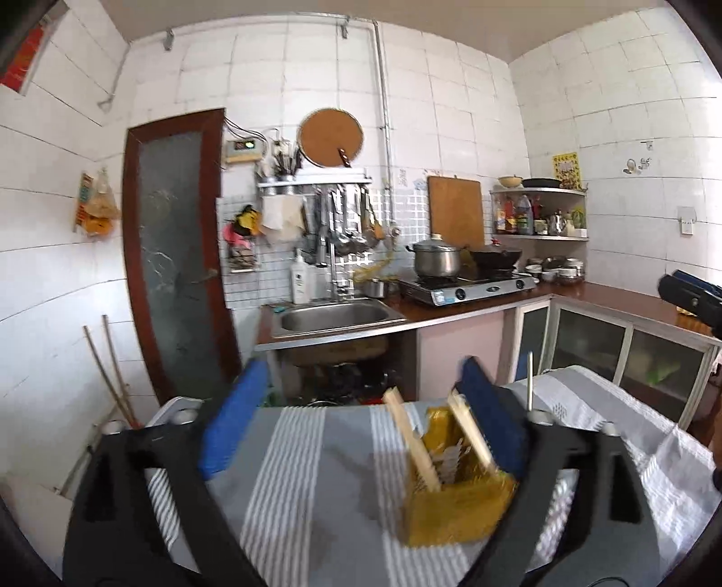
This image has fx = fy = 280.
the point at (362, 415) vs the point at (152, 245) closest ... point at (362, 415)
depth at the point at (268, 267) (metres) ... 1.4
the point at (343, 94) depth (metres) ... 1.4
